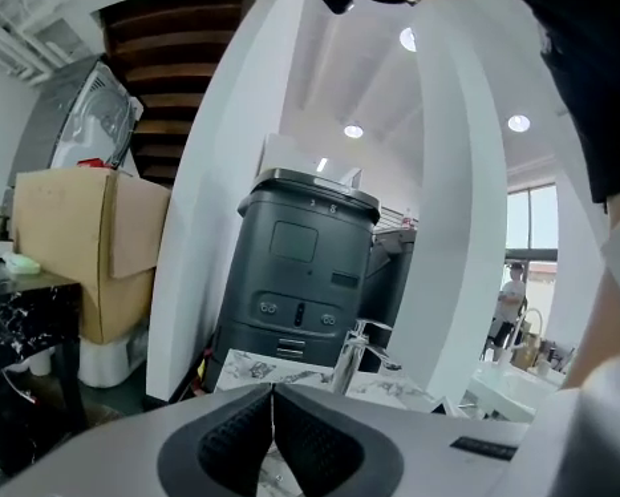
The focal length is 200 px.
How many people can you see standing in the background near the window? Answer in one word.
One

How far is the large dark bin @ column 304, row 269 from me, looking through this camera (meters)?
0.705 meters

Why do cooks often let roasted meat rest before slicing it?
To keep it juicy

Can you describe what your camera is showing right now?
Beyond my dark gripper there is a chrome faucet by a marble-patterned surface, with large dark bins between white pillars, a cardboard box to the left and a person near a window to the right.

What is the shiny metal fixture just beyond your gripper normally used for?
Dispensing water

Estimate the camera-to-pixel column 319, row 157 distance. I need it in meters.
5.333 meters

